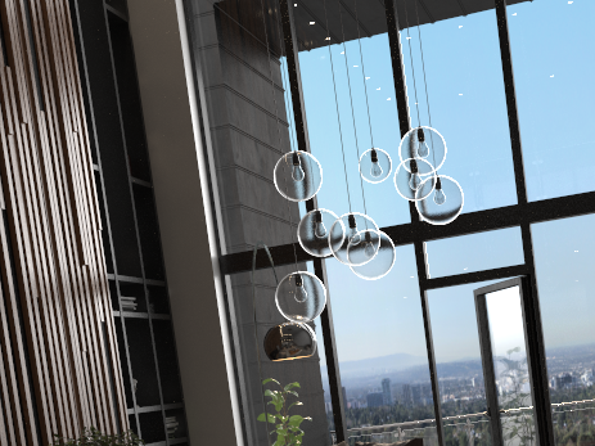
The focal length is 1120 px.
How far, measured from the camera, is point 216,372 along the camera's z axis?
31.1 feet

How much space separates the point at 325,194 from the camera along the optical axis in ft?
31.6

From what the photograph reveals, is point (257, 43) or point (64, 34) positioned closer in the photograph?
point (64, 34)

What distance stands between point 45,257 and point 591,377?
430cm

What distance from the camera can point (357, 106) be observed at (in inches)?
379

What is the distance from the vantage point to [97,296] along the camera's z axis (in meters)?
8.02

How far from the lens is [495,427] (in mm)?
9617

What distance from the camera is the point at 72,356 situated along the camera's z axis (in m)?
7.47

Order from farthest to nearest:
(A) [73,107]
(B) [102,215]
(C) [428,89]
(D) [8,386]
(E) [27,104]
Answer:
(C) [428,89] → (B) [102,215] → (A) [73,107] → (E) [27,104] → (D) [8,386]

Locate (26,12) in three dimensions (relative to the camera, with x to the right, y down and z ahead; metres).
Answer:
(-1.77, -1.33, 7.92)

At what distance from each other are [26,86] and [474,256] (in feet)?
12.1

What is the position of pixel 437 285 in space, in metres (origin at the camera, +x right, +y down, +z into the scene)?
(1.13, 0.50, 9.17)

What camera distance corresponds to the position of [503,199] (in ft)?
30.2

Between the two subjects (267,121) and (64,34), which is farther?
(267,121)

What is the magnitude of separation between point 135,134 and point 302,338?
3732 millimetres

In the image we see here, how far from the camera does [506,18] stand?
9320mm

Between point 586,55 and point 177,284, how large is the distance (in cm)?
372

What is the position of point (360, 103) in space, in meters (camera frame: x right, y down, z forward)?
(0.52, -0.94, 9.62)

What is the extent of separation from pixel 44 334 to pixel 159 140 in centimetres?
296

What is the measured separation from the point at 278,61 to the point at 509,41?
1.90 metres

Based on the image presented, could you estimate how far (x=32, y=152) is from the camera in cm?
754

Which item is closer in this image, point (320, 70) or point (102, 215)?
point (102, 215)

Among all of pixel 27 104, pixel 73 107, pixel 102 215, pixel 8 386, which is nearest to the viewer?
pixel 8 386
